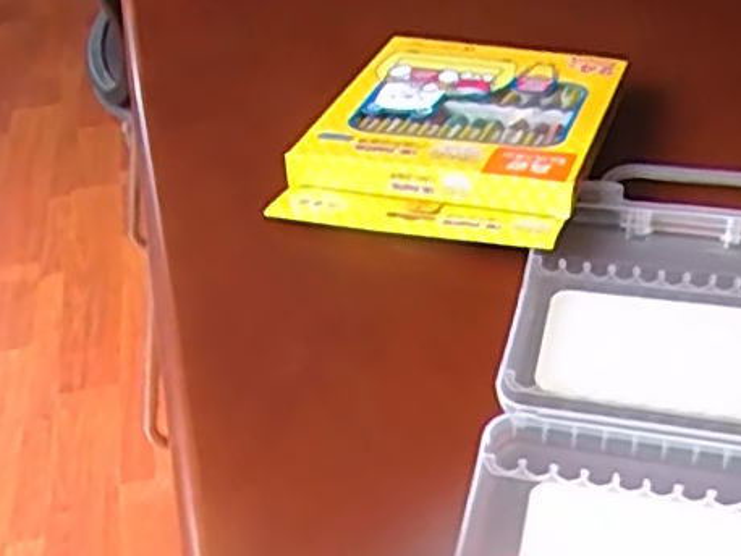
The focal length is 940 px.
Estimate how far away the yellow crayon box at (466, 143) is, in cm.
56.4
